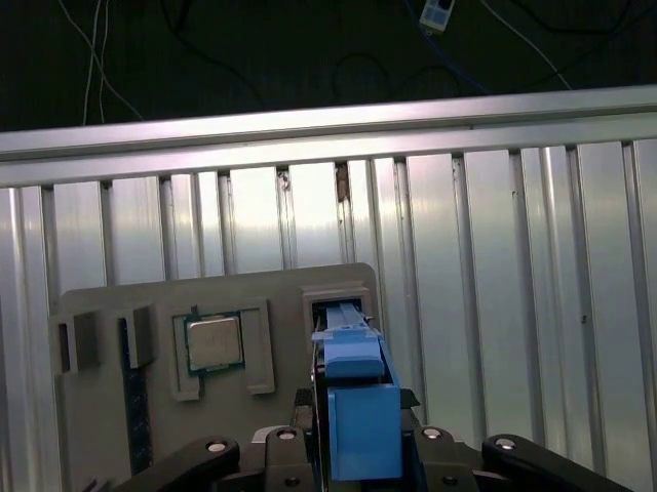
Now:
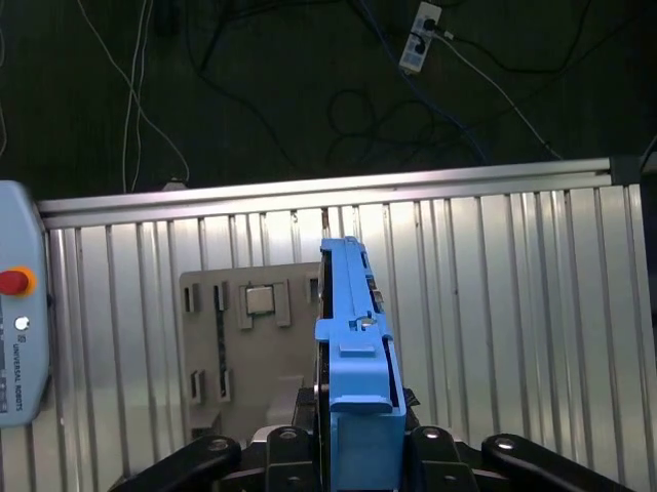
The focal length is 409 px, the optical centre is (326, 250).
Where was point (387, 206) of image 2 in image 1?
[459, 159]
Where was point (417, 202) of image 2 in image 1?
[515, 152]
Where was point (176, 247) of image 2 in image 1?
[57, 241]
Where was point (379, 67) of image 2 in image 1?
[394, 25]
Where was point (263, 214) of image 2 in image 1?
[225, 175]
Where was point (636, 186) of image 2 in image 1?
out of view
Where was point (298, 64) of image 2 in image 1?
[295, 22]
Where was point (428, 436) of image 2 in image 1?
on the gripper
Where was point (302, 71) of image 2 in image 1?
[300, 30]
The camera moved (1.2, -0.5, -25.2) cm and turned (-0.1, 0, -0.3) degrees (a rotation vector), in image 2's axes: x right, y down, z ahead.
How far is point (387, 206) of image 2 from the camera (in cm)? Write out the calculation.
Match in image 1: (459, 159)
Lens distortion: small
With the camera's turn undone = (459, 159) rotated by (0.1, 0, 0.3) degrees = (460, 159)
Parallax in x = 460 − 387 = 73 px
Pixels from centre = 460 − 326 = 134 px
Depth = (focal length × move right − pixels from centre × move ahead) / parallax = (409 × 1.2 − 134 × (-25.2)) / 73 = (490.8 − (-3376.8)) / 73 = 3867.6 / 73 = 53.0 cm
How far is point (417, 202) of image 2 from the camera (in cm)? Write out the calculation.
Match in image 1: (515, 152)
Lens distortion: small
With the camera's turn undone = (515, 152) rotated by (0.1, 0, 0.3) degrees = (516, 152)
Parallax in x = 516 − 417 = 99 px
Pixels from centre = 516 − 326 = 190 px
Depth = (focal length × move right − pixels from centre × move ahead) / parallax = (409 × 1.2 − 190 × (-25.2)) / 99 = (490.8 − (-4788)) / 99 = 5278.8 / 99 = 53.3 cm
